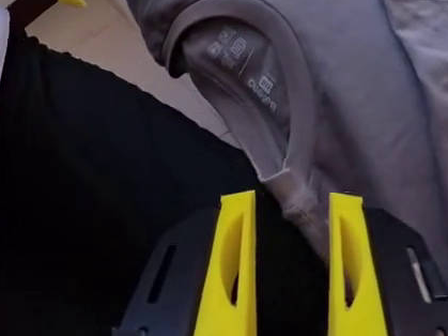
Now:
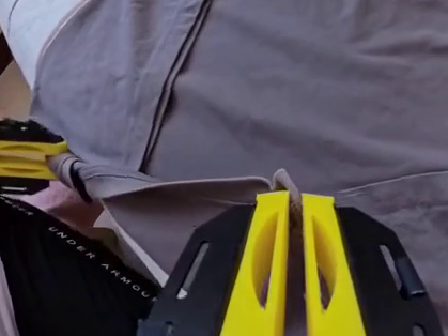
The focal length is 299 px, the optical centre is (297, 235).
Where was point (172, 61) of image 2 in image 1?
out of view
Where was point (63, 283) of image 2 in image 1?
[96, 93]
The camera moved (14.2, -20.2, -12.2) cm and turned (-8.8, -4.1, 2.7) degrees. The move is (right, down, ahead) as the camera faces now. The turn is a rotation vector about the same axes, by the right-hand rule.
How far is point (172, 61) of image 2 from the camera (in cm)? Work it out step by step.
Same point in image 1: out of view, so can't triangulate
Depth ≈ 24.8 cm
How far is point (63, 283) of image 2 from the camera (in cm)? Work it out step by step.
Same point in image 1: (96, 93)
Lens distortion: too large to triangulate
Depth ≈ 31.6 cm
